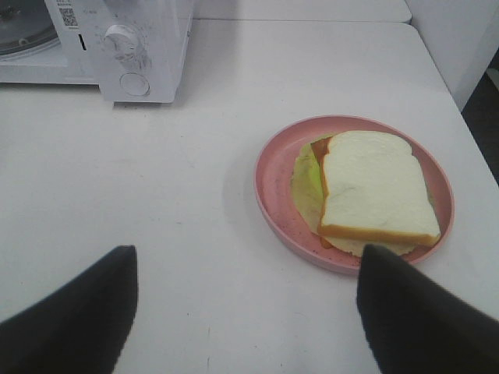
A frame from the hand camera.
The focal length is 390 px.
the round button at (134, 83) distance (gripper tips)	16.9 in
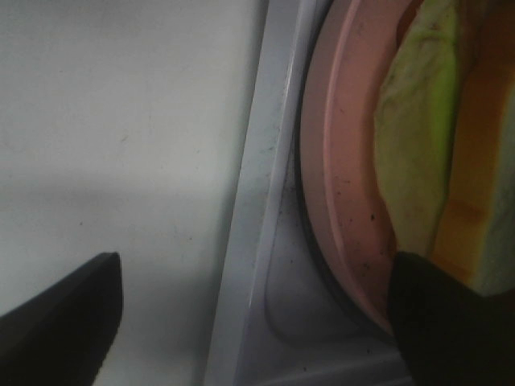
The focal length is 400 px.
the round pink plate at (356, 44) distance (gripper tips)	4.4 in
